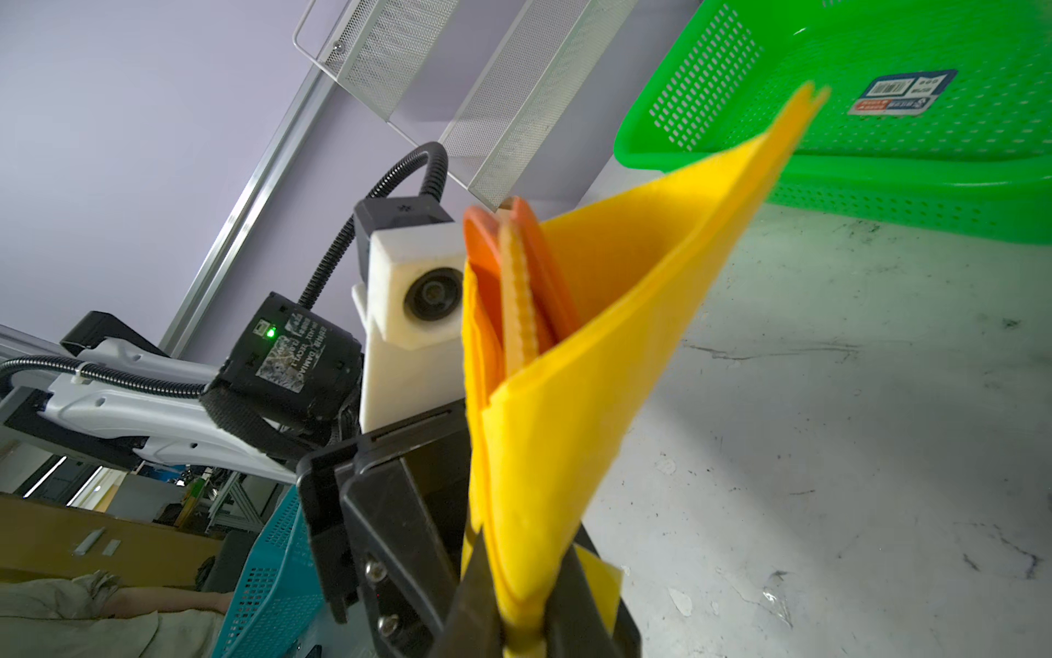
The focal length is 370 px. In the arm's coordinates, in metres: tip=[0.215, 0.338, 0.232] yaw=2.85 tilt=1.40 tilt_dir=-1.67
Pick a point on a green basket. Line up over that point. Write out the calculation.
Green basket: at (955, 168)
Going straight down, the gripper lands at: (817, 644)
Offset right in the image ≈ 0.162 m
Offset up in the image ≈ 0.123 m
Image right, in the arm's axes = (cos(yaw), sin(yaw)) = (cos(2.85), sin(2.85)) = (-0.958, 0.287)
Image up, in the arm's axes = (-sin(yaw), cos(yaw)) = (-0.287, -0.958)
Move = offset right × image right + offset up × image up = 0.162 × (-0.958, 0.287) + 0.123 × (-0.287, -0.958) = (-0.190, -0.071) m
Goal = tip + move = (0.215, 0.338) + (-0.190, -0.071) = (0.025, 0.267) m
Distance to move = √((-0.190)² + (-0.071)²) = 0.203 m
Lined up already (within 0.02 m)? 0.203 ≥ 0.02, so no
